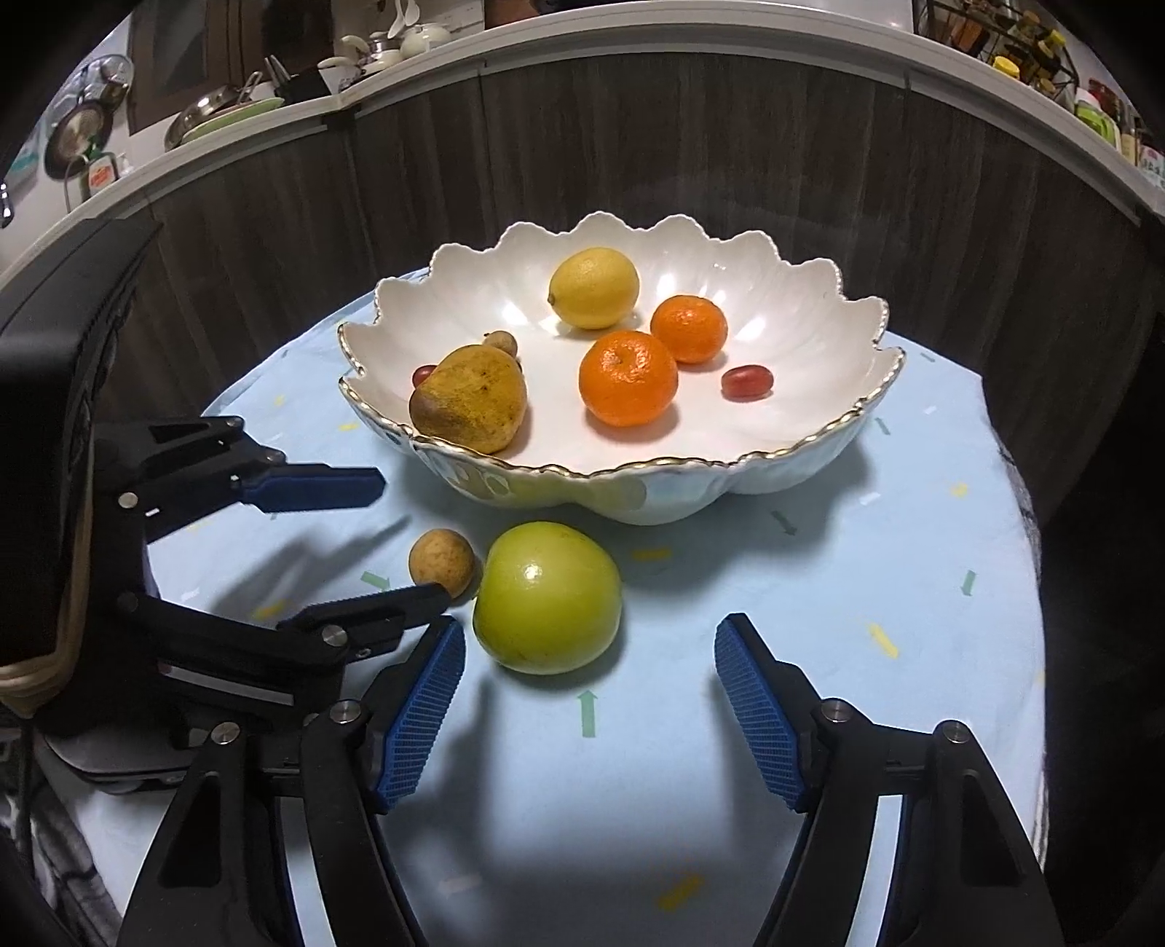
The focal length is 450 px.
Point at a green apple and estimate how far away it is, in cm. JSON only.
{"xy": [547, 606], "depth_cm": 11.8}
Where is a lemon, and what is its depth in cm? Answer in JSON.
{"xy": [592, 284], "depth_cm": 25.0}
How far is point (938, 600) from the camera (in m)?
0.140
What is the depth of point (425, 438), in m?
0.126
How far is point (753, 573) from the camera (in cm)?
16.3
